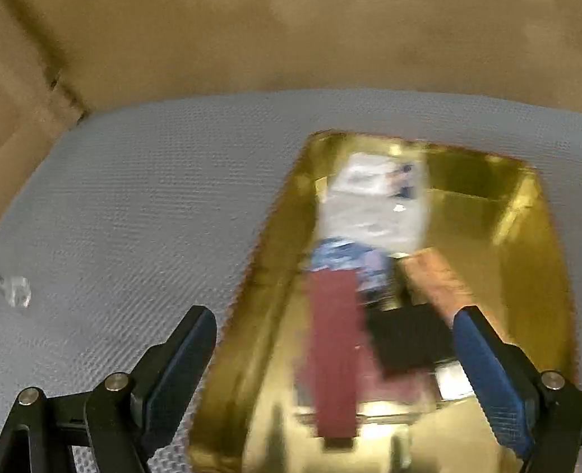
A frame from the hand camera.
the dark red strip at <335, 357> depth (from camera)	5 inches.
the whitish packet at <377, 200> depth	7 inches.
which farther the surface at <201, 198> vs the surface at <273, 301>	The surface at <201, 198>.
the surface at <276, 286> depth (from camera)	8 inches.
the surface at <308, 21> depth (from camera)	12 inches.
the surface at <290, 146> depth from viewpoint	12 inches.
